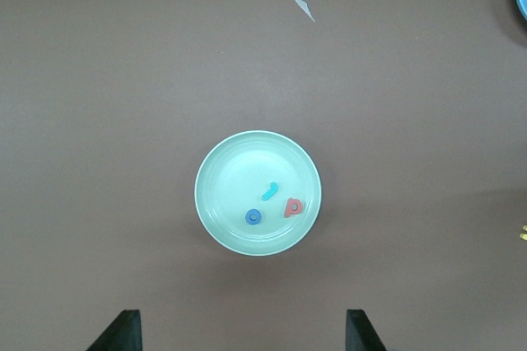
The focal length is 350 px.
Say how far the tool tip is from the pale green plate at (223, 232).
39.9 cm
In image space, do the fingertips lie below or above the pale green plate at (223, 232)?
below
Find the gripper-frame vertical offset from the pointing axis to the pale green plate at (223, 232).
down: 4.7 cm
